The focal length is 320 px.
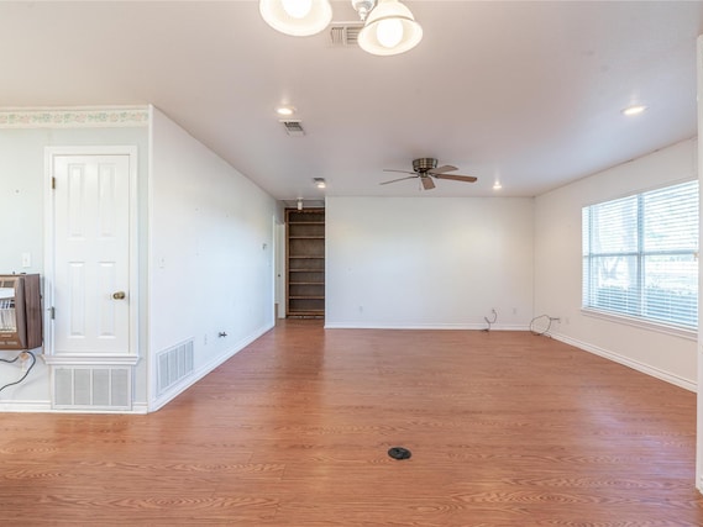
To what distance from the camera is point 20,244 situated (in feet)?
8.78

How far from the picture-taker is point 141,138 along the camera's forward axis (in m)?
2.67

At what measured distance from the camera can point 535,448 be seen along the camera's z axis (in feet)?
7.25

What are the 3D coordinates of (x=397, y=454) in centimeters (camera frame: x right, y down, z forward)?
(30, 127, 213)

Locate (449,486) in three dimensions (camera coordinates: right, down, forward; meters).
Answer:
(0.56, 1.29, 1.84)

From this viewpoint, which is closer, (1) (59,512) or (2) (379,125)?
(1) (59,512)

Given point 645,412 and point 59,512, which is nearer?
point 59,512

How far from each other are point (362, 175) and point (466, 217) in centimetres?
259

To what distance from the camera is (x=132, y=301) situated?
2667mm

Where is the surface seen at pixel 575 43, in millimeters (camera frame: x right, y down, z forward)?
(1270, -1249, 1811)

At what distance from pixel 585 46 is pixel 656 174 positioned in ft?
9.16

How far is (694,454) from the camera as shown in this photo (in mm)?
2133

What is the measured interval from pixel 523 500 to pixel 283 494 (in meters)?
1.32

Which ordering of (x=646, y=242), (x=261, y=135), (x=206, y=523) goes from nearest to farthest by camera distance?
(x=206, y=523), (x=261, y=135), (x=646, y=242)

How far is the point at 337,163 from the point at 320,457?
128 inches

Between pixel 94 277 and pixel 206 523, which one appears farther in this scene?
pixel 94 277

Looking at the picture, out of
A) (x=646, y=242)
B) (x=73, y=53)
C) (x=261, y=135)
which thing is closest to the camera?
(x=73, y=53)

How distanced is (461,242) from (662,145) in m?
3.18

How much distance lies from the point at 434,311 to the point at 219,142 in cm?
471

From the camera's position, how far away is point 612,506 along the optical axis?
5.57 feet

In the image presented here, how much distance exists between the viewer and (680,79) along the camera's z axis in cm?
217

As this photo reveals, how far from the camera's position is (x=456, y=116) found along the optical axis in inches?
108

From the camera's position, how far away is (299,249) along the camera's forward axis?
771cm
